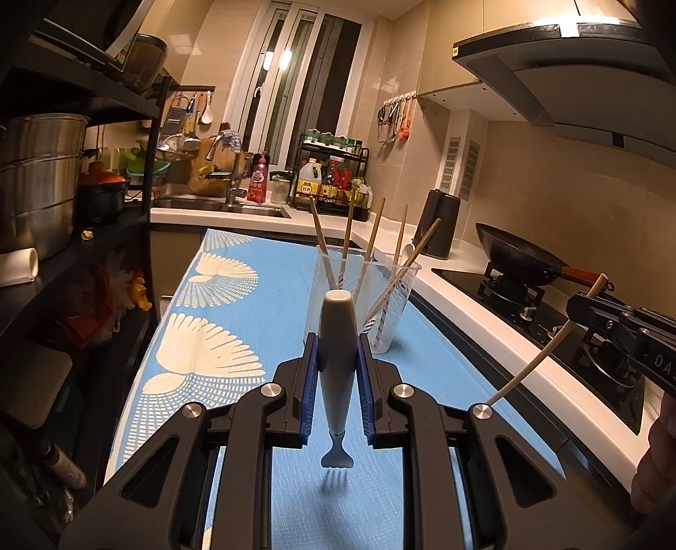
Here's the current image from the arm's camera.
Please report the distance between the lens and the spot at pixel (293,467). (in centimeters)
about 19.5 centimeters
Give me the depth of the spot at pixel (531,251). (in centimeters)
about 71.7 centimeters
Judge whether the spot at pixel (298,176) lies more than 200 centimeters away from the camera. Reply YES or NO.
NO
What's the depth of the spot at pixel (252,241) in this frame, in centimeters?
about 72.0 centimeters
